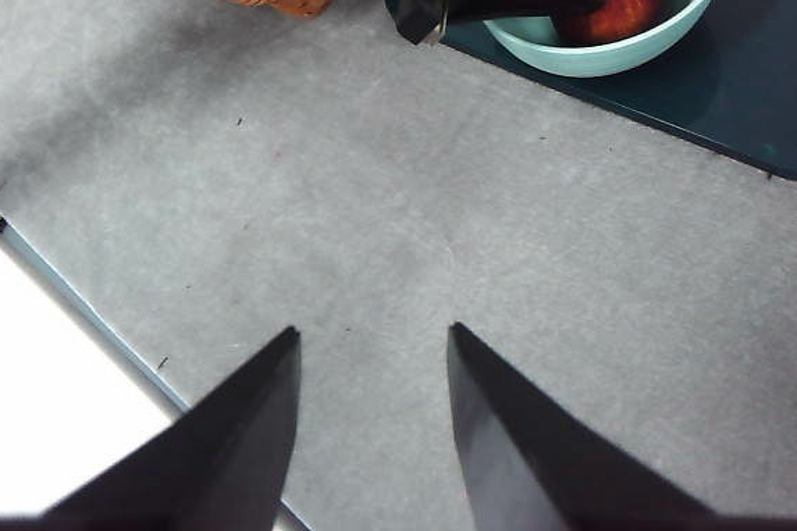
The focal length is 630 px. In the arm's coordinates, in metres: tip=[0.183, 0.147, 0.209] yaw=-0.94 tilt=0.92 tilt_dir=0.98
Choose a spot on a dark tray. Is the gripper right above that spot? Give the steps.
Dark tray: at (726, 92)
Going straight down, the gripper lands at: (544, 444)
Gap right in the image ~ 0.104 m
Gap up in the image ~ 0.153 m
Image right, in the arm's axes = (cos(yaw), sin(yaw)) = (cos(-0.94), sin(-0.94)) = (0.590, -0.808)
Image up, in the arm's axes = (-sin(yaw), cos(yaw)) = (0.808, 0.590)
Move = gap right * image right + gap up * image up = 0.104 * (0.590, -0.808) + 0.153 * (0.808, 0.590) = (0.185, 0.006) m
Goal = tip + move = (0.183, 0.147) + (0.185, 0.006) = (0.368, 0.153) m
Distance to move = sqrt(0.185**2 + 0.006**2) = 0.185 m
Lined up (within 0.02 m)? 0.185 >= 0.02, so no
